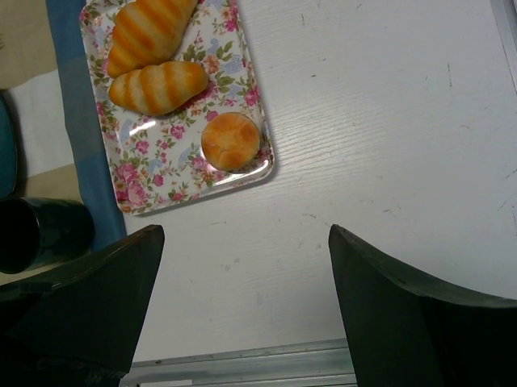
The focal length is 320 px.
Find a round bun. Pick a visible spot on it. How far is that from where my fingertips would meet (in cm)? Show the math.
Where the fingertips would meet: at (245, 233), depth ≈ 14.9 cm
Round bun: at (230, 141), depth ≈ 34.6 cm
Ahead = object depth - fingertip depth = 34.6 - 14.9 = 19.7 cm
Right of the fingertips ≈ -2.4 cm
Down from the fingertips ≈ -7.9 cm
Total distance = √(ahead² + right² + down²) = √(19.7² + (-2.4)² + (-7.9)²) = 21.4 cm
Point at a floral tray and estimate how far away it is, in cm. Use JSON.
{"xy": [153, 161], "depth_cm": 41.0}
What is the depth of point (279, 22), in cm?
37.6
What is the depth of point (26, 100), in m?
0.46
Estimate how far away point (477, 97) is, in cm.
32.6
